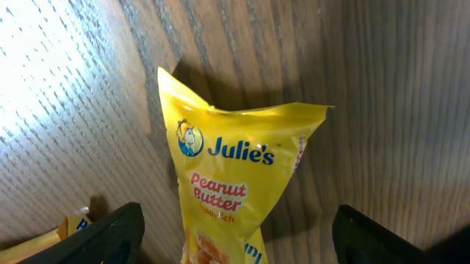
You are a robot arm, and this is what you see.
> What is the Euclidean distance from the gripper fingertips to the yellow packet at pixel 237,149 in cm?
3.0 centimeters
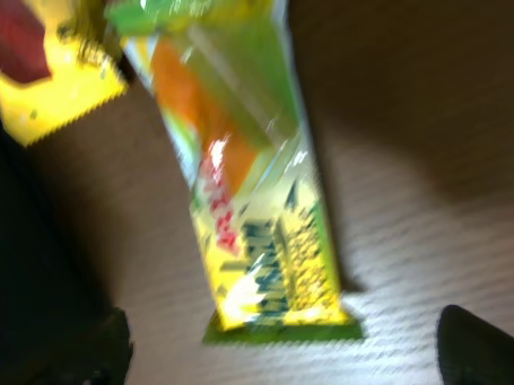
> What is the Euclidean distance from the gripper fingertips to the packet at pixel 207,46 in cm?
8.4 centimeters
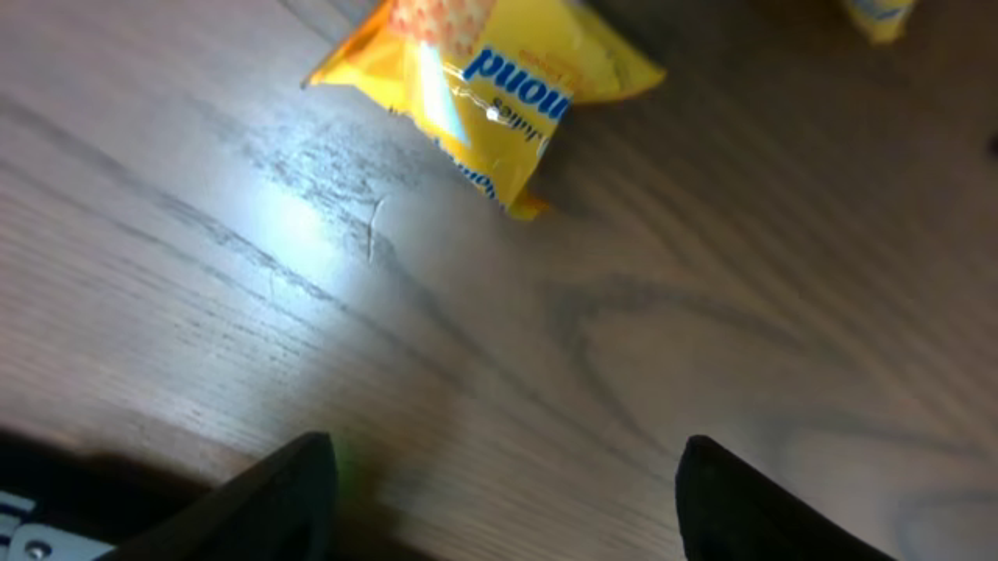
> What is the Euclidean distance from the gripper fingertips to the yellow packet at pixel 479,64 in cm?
8.8 centimeters
